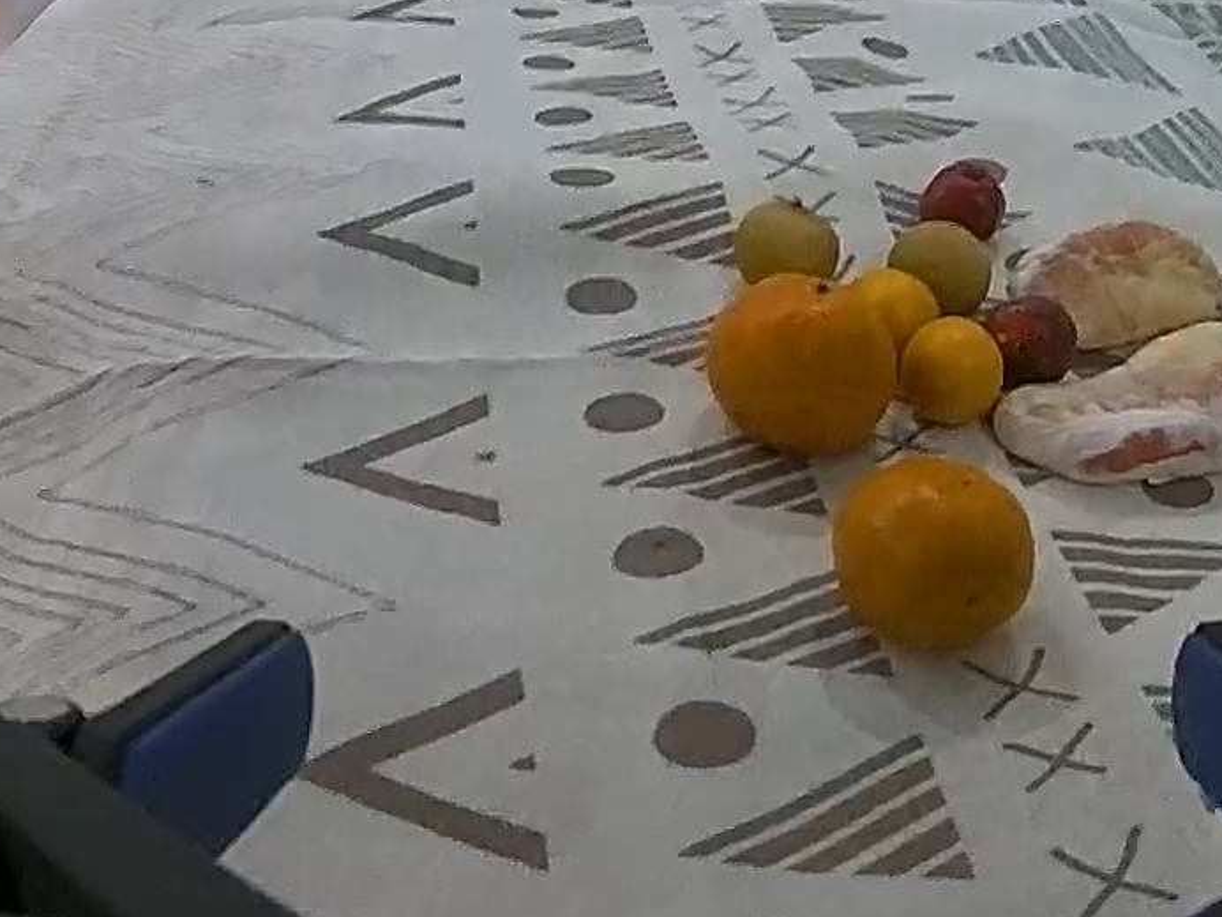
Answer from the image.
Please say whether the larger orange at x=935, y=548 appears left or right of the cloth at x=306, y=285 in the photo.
right
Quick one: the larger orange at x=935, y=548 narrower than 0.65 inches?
No
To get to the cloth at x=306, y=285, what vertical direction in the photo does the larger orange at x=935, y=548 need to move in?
up
